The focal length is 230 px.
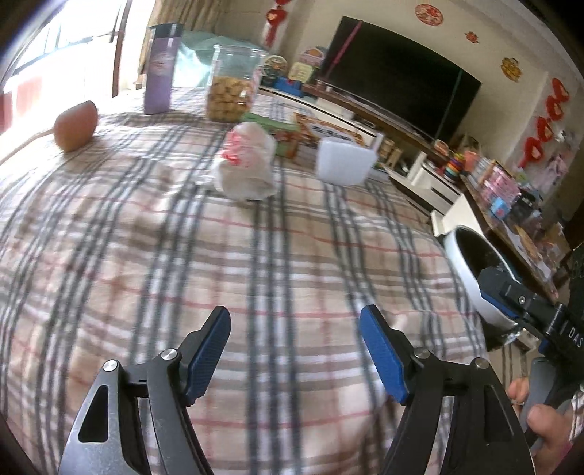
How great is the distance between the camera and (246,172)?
0.650 ft

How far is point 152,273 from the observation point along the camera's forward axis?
0.144 m

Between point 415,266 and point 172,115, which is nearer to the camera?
point 415,266

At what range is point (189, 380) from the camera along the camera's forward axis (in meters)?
0.061

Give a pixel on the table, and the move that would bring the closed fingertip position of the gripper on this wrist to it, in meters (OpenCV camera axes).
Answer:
(110, 256), offset (-0.149, -0.031, 0.006)

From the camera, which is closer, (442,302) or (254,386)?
(254,386)

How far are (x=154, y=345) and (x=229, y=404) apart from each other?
0.196 feet

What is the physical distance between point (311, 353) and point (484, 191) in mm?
1330

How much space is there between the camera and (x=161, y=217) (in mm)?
172

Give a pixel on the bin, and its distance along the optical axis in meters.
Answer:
[471,278], 0.220 meters

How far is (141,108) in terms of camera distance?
1.091 feet

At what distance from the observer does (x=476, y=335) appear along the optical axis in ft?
0.609

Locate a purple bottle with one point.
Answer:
(161,69)

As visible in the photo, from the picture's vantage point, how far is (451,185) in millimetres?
1320

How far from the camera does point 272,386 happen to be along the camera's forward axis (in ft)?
0.400

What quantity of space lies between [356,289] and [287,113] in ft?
1.561

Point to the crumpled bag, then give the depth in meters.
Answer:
(246, 166), 0.194 meters

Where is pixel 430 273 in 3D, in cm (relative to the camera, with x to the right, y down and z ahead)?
(16.2, 2.6, 23.3)

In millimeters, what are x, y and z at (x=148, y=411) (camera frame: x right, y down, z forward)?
(-87, 95, 87)

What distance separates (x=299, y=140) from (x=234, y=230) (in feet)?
0.605

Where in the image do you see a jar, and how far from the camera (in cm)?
[232,86], 30.7 cm

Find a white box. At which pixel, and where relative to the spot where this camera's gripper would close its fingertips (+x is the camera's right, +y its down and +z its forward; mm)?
[345, 164], offset (65, -146, 139)

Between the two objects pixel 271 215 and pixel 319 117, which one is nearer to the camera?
pixel 271 215
